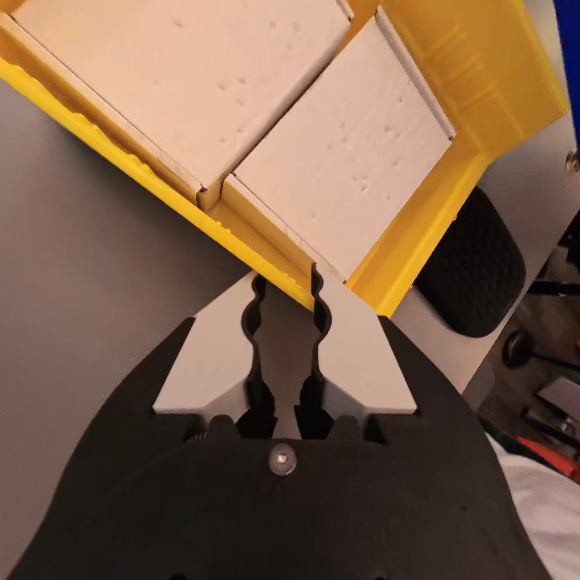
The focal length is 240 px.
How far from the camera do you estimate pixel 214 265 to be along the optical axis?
0.20m

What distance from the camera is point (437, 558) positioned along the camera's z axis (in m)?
0.04

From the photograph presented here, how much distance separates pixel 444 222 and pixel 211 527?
23.2 cm

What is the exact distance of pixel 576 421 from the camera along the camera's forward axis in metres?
1.68

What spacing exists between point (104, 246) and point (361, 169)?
0.19m

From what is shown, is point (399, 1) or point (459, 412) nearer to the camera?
point (459, 412)

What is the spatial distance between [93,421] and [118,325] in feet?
0.48

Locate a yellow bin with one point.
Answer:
[125,150]

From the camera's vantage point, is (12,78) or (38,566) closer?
(38,566)

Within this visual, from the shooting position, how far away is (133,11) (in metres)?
0.12

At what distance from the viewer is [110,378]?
187 mm

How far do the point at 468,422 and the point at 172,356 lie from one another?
85mm

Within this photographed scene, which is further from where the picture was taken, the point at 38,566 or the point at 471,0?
the point at 471,0

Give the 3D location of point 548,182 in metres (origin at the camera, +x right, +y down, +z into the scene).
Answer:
(0.344, -0.144, 0.324)

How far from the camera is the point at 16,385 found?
169 millimetres

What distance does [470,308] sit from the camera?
28.1 centimetres

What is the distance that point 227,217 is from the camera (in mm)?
190

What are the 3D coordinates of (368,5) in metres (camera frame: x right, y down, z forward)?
(0.054, -0.197, 0.169)
